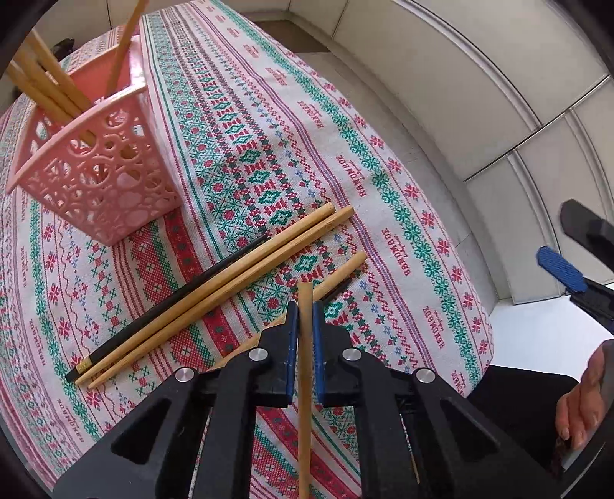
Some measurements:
the point at [247, 217] depth from viewpoint ... 6 inches
the point at [200, 366] range from camera ... 5 inches
the point at [208, 257]-the point at [436, 140] closer to camera ... the point at [208, 257]
closest to lens, the point at [471, 183] or the point at [391, 182] ... the point at [391, 182]
the point at [158, 287] camera range ... 5 inches
range the point at [200, 366] to the point at [208, 257] ... 3 inches
